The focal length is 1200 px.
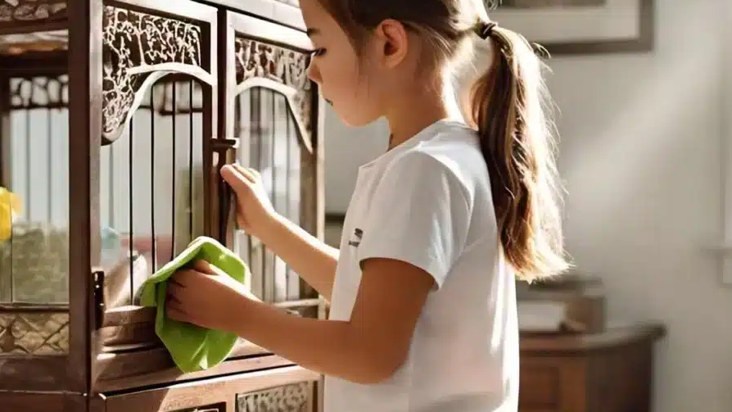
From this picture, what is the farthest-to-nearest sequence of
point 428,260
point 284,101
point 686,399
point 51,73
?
point 686,399 > point 51,73 > point 284,101 > point 428,260

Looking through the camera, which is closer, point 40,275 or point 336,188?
point 40,275

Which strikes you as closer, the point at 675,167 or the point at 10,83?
the point at 10,83

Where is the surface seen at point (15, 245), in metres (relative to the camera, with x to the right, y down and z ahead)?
(-0.47, 0.05, 1.57)

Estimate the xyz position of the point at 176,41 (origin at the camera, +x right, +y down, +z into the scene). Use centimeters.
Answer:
(-22, -19, 136)

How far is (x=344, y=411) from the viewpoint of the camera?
4.12ft

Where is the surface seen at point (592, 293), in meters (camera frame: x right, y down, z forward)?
(0.44, 0.17, 2.37)

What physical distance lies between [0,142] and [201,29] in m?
0.71

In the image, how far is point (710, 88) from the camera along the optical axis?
98.5 inches

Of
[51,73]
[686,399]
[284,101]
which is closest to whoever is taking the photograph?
[284,101]

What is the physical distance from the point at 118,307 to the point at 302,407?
1.47 feet

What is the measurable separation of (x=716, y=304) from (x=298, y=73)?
1.24m

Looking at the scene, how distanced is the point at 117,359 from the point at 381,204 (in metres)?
0.32

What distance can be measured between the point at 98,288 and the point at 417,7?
0.44m

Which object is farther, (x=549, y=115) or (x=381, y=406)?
(x=549, y=115)

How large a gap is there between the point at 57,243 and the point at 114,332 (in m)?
0.36

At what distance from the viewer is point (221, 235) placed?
1.44 metres

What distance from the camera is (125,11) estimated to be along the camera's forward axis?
1.28m

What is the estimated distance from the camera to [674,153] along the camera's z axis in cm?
252

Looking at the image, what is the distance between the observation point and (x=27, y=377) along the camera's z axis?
4.04ft

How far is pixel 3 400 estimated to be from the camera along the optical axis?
123 cm

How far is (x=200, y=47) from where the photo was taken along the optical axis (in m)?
1.40

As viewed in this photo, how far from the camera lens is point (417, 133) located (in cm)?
130
